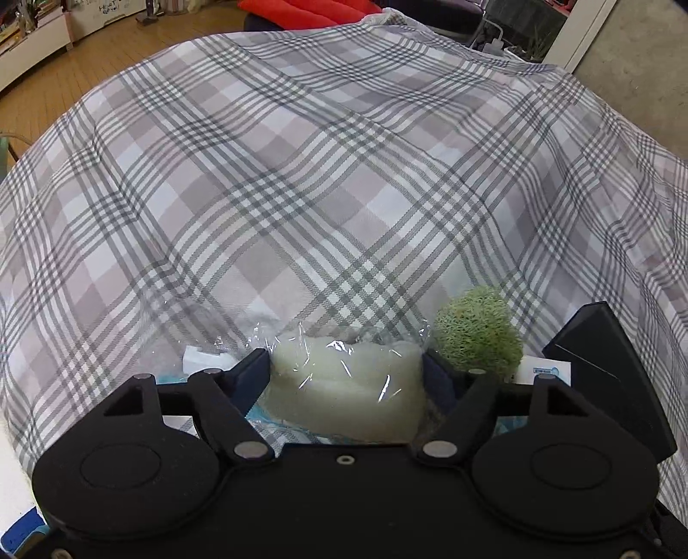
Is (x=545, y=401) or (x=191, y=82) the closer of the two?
(x=545, y=401)

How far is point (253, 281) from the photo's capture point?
18.4cm

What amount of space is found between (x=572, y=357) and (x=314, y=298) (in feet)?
0.644

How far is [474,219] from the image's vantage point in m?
0.215

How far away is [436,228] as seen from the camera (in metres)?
0.213

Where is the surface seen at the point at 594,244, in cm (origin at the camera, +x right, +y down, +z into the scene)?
(27.5, -4.0, 27.9)

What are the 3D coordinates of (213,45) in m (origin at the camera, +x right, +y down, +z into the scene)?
(-0.154, -0.270, 0.273)

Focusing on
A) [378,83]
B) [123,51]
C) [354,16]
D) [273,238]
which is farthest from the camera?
[123,51]

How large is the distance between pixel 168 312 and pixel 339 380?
0.117m

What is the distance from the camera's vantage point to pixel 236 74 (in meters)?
0.264

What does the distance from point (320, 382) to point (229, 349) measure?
6.7 centimetres

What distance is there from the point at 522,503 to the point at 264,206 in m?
0.204

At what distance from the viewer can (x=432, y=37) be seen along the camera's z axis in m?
0.502

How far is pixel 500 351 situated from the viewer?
15.9 cm

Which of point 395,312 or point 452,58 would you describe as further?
point 452,58

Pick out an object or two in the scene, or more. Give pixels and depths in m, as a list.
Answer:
- wrapped pale sponge (344, 387): 0.139 m
- black case (610, 379): 0.174 m
- plaid bedspread (300, 193): 0.216 m
- green fuzzy ball (477, 339): 0.162 m

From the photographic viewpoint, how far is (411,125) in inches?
9.57

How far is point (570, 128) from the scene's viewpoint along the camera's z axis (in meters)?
0.300
